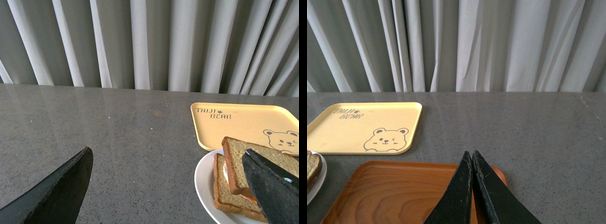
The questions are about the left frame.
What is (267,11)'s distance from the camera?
0.522 m

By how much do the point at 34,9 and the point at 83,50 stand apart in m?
0.194

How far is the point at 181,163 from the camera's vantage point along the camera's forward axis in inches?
15.97

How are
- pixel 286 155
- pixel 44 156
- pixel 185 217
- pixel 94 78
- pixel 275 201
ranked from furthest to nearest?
pixel 94 78 > pixel 44 156 > pixel 286 155 > pixel 185 217 > pixel 275 201

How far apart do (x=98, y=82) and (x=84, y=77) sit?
6.6 cm

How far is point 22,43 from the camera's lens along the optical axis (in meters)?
0.697

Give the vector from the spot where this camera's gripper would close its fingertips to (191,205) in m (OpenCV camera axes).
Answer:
(0.066, 0.140, 0.225)

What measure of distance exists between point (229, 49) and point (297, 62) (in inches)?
8.56

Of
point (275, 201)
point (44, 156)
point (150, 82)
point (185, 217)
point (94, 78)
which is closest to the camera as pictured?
point (275, 201)

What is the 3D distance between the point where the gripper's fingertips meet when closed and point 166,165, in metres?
0.315

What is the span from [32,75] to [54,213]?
0.865 m

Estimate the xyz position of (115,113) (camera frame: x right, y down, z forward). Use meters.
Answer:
(-0.106, -0.002, 0.588)

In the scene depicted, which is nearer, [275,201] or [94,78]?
[275,201]

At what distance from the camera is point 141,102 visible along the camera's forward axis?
653 mm

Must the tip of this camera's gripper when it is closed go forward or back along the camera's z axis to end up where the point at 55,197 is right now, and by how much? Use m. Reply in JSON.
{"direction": "back", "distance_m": 0.034}

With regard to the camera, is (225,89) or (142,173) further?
(225,89)

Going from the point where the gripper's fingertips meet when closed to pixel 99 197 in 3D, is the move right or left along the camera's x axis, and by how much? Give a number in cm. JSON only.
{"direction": "left", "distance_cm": 9.8}

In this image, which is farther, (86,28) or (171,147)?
(86,28)

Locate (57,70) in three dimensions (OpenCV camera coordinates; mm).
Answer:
(-375, -181, 758)

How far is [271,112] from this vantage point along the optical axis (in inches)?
22.86

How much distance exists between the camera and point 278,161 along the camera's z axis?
1.074ft

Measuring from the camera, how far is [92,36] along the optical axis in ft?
2.138

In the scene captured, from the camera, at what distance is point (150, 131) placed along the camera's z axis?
19.83 inches

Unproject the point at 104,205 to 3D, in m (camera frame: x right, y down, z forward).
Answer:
(-0.078, 0.158, 0.323)

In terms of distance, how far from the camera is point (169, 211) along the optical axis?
0.315 m

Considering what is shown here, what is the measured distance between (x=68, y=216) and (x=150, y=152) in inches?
14.27

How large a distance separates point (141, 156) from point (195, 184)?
0.462 ft
